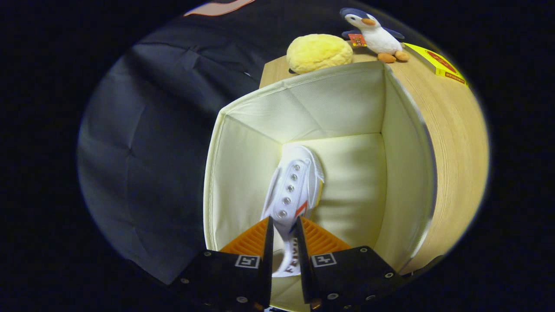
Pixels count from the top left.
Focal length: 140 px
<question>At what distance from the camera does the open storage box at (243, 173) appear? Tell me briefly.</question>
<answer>It's 192 mm away.</answer>
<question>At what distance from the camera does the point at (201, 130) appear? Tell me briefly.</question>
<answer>It's 582 mm away.</answer>
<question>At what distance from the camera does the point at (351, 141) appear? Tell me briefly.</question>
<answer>It's 206 mm away.</answer>
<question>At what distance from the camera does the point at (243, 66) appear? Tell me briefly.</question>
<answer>It's 564 mm away.</answer>
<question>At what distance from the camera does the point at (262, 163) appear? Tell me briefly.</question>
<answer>It's 224 mm away.</answer>
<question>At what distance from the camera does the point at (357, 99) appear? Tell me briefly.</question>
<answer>It's 117 mm away.</answer>
